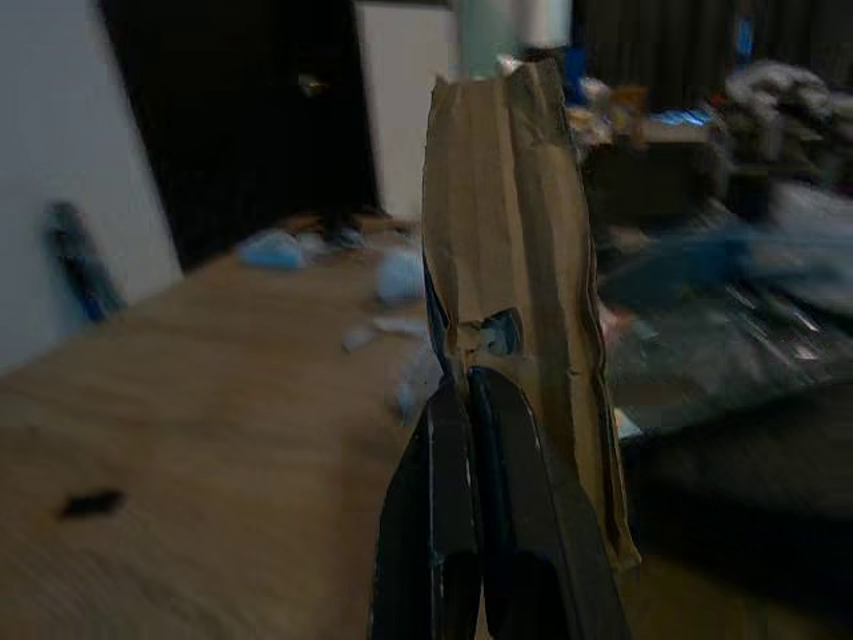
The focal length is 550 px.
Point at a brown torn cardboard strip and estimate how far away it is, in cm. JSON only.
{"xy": [508, 243], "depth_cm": 13.5}
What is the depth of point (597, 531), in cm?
6.9
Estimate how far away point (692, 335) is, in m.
0.253
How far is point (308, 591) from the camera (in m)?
0.234
